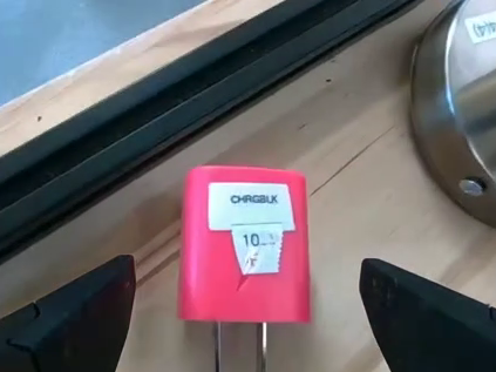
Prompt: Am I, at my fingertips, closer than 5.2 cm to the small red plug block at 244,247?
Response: yes

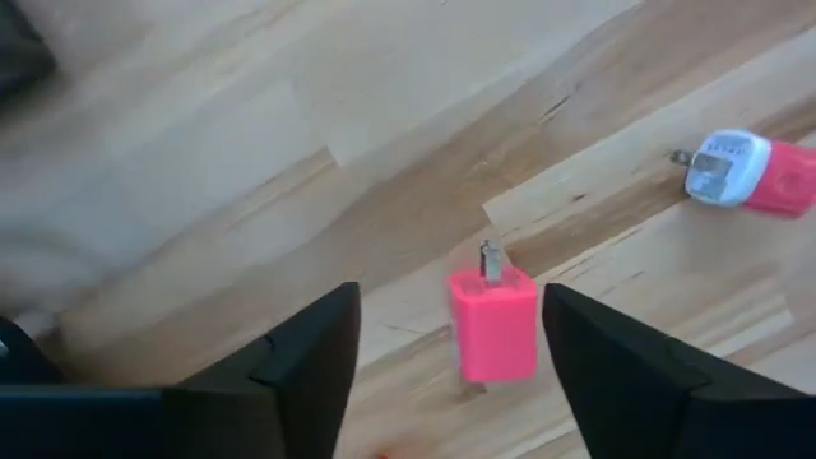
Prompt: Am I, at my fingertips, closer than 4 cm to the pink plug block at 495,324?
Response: no

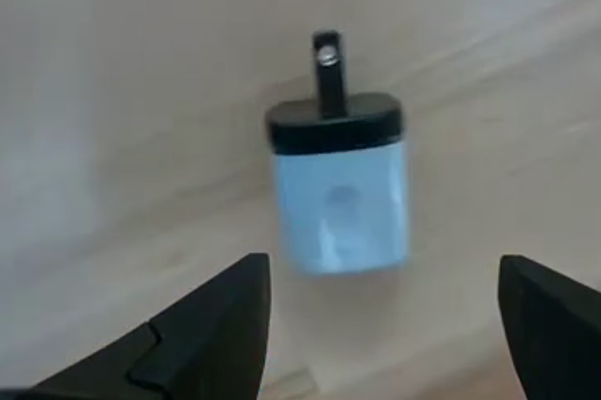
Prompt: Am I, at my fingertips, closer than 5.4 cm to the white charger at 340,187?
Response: yes

